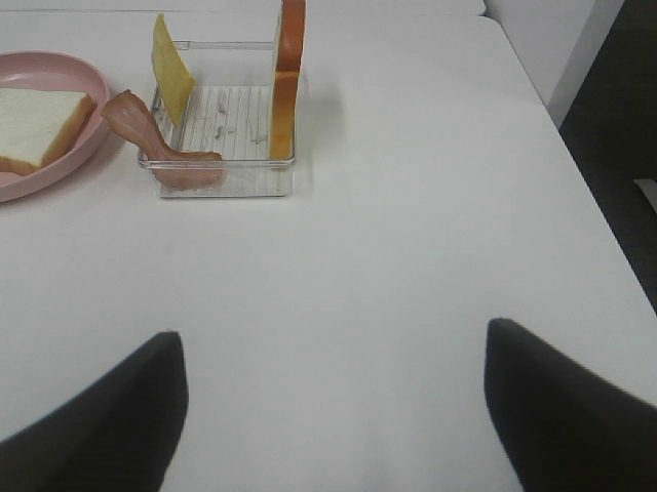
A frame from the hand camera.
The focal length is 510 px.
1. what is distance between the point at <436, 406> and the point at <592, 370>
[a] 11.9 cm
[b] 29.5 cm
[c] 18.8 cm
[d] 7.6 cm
a
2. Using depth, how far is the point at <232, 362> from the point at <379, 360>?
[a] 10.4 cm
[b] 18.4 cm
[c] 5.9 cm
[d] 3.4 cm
a
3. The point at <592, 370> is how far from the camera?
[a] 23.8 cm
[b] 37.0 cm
b
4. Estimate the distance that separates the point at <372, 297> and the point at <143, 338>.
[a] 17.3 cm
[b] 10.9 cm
a
